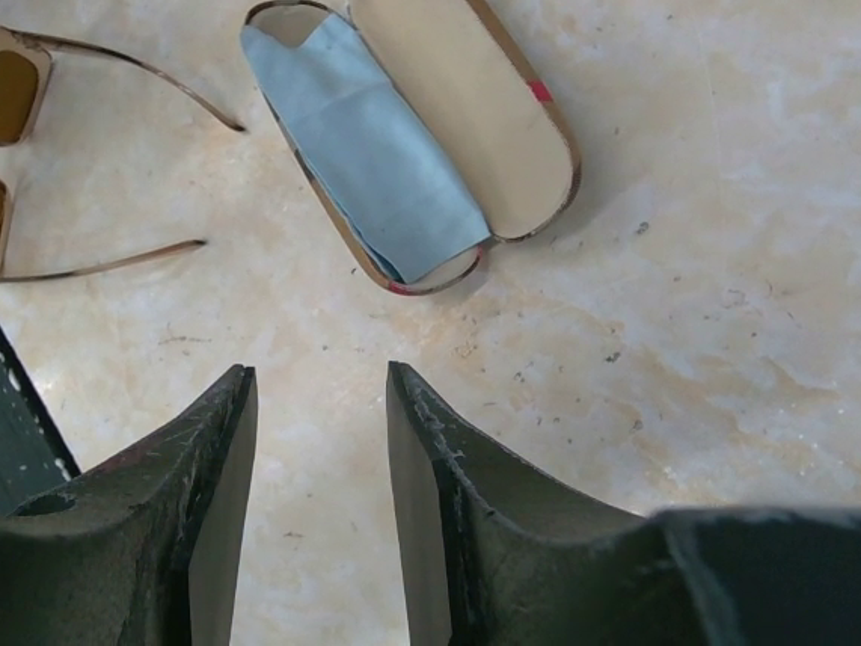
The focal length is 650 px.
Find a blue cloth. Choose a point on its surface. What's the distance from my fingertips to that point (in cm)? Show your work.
Where the fingertips would meet: pixel (320, 378), depth ≈ 14.9 cm
Blue cloth: pixel (376, 159), depth ≈ 28.6 cm
Ahead = object depth - fingertip depth = 28.6 - 14.9 = 13.7 cm
Right of the fingertips ≈ 2.0 cm
Down from the fingertips ≈ -7.7 cm
Total distance = sqrt(ahead^2 + right^2 + down^2) = sqrt(13.7^2 + 2.0^2 + (-7.7)^2) = 15.8 cm
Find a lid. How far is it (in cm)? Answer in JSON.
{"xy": [456, 64], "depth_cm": 30.1}
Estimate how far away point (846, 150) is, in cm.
25.7
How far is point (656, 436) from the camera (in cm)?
27.0
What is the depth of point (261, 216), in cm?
34.0
